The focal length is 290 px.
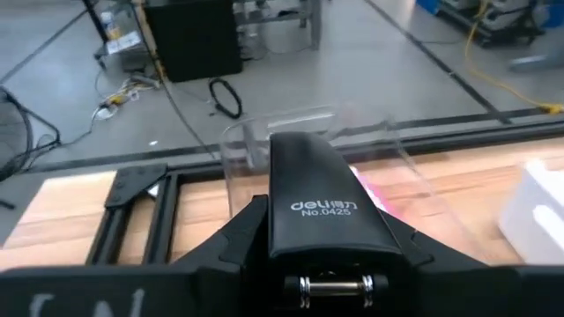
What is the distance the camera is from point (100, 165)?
1637 millimetres

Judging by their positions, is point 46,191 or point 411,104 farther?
point 411,104

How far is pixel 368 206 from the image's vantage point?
0.080 m

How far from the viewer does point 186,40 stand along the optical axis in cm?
213.5

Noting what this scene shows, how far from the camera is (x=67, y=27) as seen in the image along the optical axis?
3.221 metres

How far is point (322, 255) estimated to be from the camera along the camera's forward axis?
0.212ft

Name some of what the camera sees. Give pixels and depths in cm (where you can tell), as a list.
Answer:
- black stapler [322, 207]: 7.7 cm
- clear bin [304, 122]

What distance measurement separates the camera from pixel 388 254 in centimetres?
6.5

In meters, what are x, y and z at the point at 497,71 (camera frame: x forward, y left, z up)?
(2.339, -1.766, 0.742)

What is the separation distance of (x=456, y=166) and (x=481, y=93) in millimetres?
2211

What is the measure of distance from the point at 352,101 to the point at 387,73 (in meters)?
0.547

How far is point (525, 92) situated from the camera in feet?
6.917

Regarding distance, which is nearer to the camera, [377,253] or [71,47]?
[377,253]

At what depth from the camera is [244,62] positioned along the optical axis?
258.9 centimetres

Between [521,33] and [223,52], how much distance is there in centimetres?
271.7

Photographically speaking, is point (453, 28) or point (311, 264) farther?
point (453, 28)

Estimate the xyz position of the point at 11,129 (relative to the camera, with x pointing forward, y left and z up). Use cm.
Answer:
(155.1, 149.6, 17.2)

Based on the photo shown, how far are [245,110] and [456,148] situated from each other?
1774 millimetres
